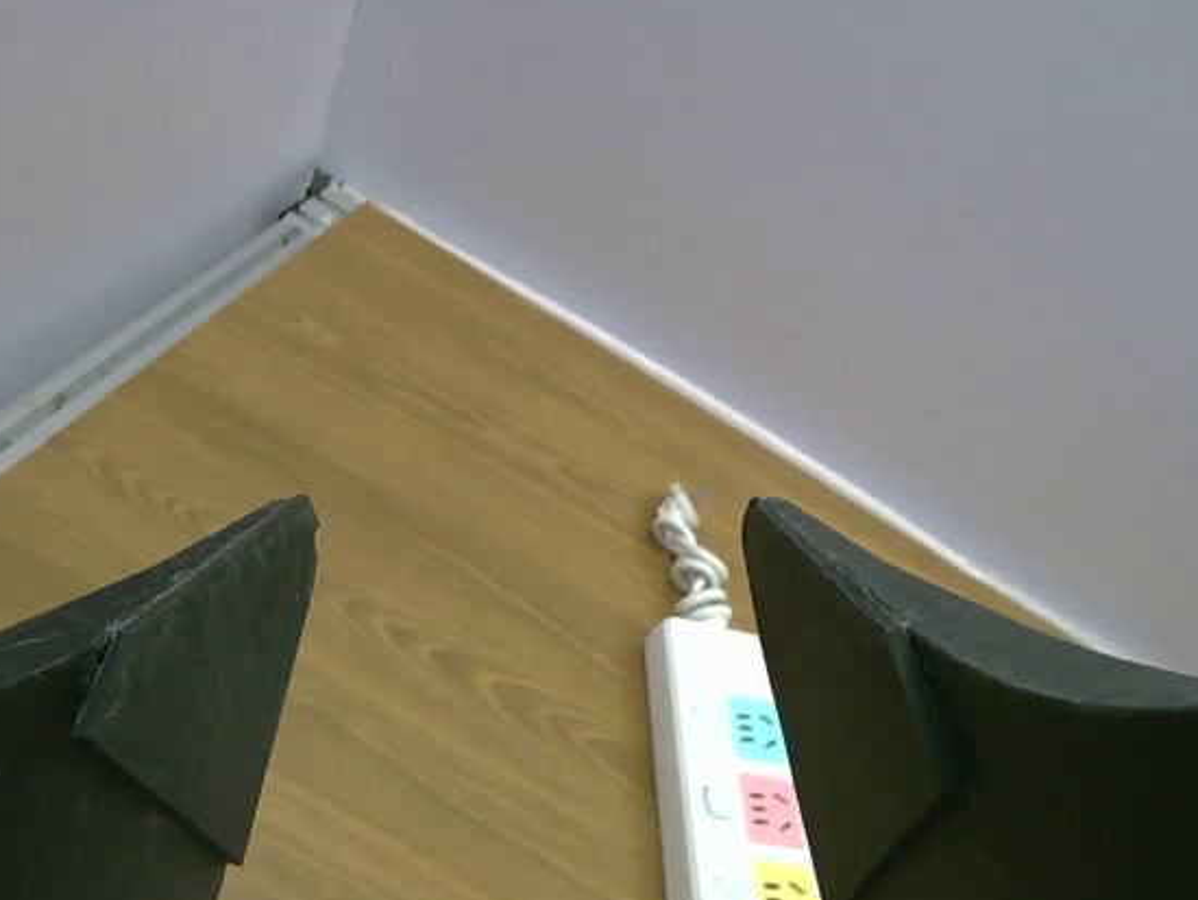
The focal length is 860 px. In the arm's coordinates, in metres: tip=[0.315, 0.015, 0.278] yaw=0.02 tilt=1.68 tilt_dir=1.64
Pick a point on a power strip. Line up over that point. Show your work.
Power strip: pixel (739, 872)
Where the gripper would land: below the picture
Error right in the picture ≈ 0.205 m
Error up in the picture ≈ 0.040 m
Picture right, in the arm's axes = (cos(yaw), sin(yaw)) = (cos(0.02), sin(0.02)) = (1.000, 0.020)
Picture up, in the arm's axes = (-sin(yaw), cos(yaw)) = (-0.020, 1.000)
Move = error right × picture right + error up × picture up = 0.205 × (1.000, 0.020) + 0.040 × (-0.020, 1.000) = (0.204, 0.044) m
Target = tip + move = (0.315, 0.015) + (0.204, 0.044) = (0.519, 0.059) m
Length of the move = √(0.204² + 0.044²) = 0.209 m
Lined up before moving (within 0.02 m)? 0.209 ≥ 0.02, so no
